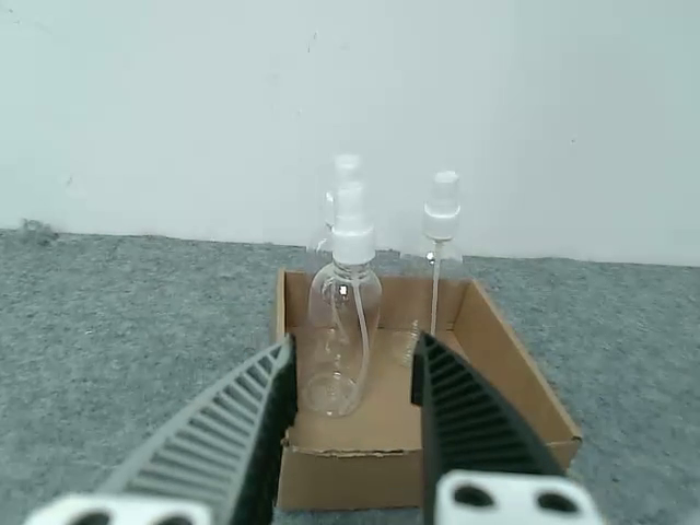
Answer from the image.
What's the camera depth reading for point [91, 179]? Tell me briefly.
20.5 inches from the camera.

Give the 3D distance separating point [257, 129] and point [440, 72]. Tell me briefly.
Close to 7.6 inches.

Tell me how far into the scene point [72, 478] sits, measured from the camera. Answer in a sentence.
Point [72, 478] sits about 11.7 inches away.

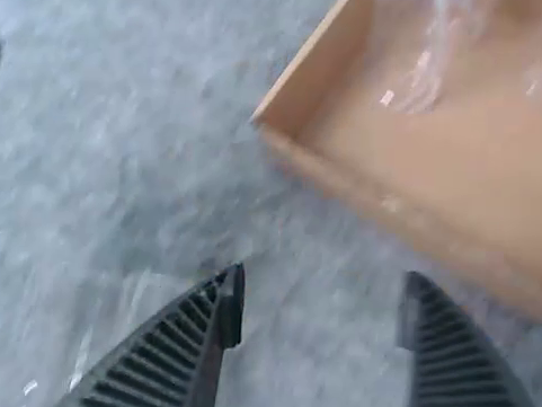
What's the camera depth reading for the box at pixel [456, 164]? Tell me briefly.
10.7 inches from the camera.

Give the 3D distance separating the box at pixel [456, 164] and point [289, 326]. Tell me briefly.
Close to 4.9 inches.

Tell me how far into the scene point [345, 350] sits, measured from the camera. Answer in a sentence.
Point [345, 350] sits about 9.6 inches away.

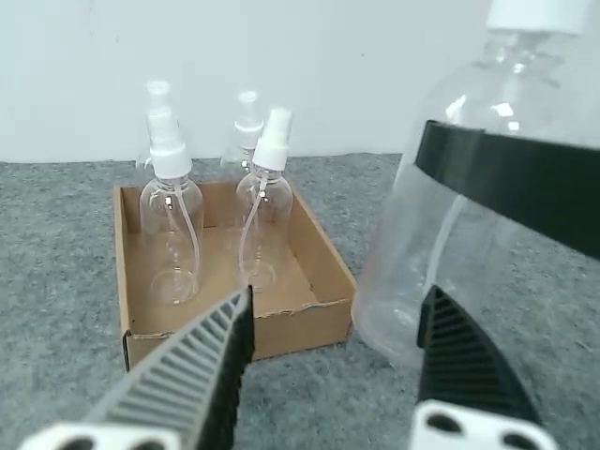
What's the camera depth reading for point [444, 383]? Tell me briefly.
3.2 inches from the camera.

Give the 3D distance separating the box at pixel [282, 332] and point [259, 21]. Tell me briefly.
Close to 14.7 inches.

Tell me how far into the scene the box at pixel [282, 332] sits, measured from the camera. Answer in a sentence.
The box at pixel [282, 332] sits about 11.8 inches away.

